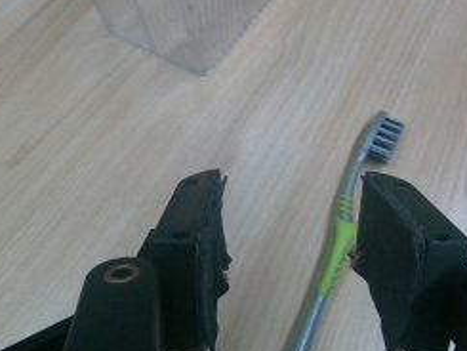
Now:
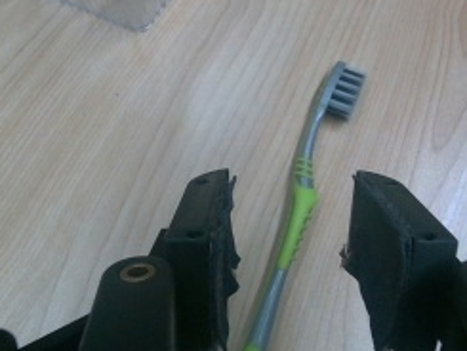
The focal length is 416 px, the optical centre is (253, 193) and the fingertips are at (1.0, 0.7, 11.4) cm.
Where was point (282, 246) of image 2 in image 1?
[322, 274]
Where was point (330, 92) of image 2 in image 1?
[372, 137]
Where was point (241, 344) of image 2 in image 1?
out of view
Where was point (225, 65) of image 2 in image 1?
[277, 108]
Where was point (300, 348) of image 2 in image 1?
out of view
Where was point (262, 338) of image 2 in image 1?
out of view
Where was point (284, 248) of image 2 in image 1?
[325, 276]
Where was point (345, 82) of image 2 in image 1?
[386, 130]
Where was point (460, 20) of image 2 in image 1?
out of view
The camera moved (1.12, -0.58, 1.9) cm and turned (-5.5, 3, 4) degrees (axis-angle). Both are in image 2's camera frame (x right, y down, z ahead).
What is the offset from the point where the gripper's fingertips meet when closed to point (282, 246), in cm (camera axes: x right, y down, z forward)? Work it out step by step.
In image 1: (322, 274)
Lens distortion: small
Corrected for the turn = (322, 274) rotated by (5.5, -3, -4) degrees = (303, 229)
Parallax in x = 303 − 282 = 21 px
Pixels from centre = 303 − 253 = 50 px
Depth = (focal length × move right − pixels from centre × move ahead) / parallax = (416 × 1.12 − 50 × 1.9) / 21 = (465.92 − 95) / 21 = 370.92 / 21 = 17.7 cm
Right of the camera = (x − centre x) × depth / focal length = (282 − 253) × 17.7 / 416 = 1.2 cm
Down from the camera = (y − centre y) × depth / focal length = (246 − 193) × 17.7 / 416 = 2.3 cm
Offset = (right, down, depth) − fingertips = (1.2, 2.3, 17.7) − (1.0, 0.7, 11.4) = (0.2, 1.6, 6.3) cm
Is that point where the fingertips would close? no
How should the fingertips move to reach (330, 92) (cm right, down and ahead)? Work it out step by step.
In image 1: (372, 137)
Lens distortion: small
Corrected for the turn = (372, 137) rotated by (5.5, -3, -4) degrees = (345, 89)
Parallax in x = 345 − 330 = 15 px
Pixels from centre = 345 − 253 = 92 px
Depth = (focal length × move right − pixels from centre × move ahead) / parallax = (416 × 1.12 − 92 × 1.9) / 15 = (465.92 − 174.8) / 15 = 291.12 / 15 = 19.4 cm
Right of the camera = (x − centre x) × depth / focal length = (330 − 253) × 19.4 / 416 = 3.6 cm
Down from the camera = (y − centre y) × depth / focal length = (92 − 193) × 19.4 / 416 = -4.7 cm
Offset = (right, down, depth) − fingertips = (3.6, -4.7, 19.4) − (1.0, 0.7, 11.4) = (2.6, -5.4, 8.0) cm
Is that point where the fingertips would close? no
